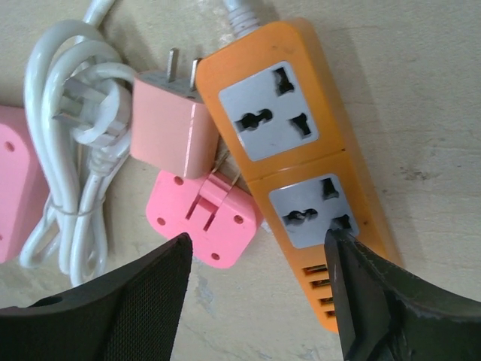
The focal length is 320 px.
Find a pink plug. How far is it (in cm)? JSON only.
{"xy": [202, 207], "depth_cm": 18.4}
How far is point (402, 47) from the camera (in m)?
0.14
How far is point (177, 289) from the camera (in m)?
0.12
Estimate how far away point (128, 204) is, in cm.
22.3
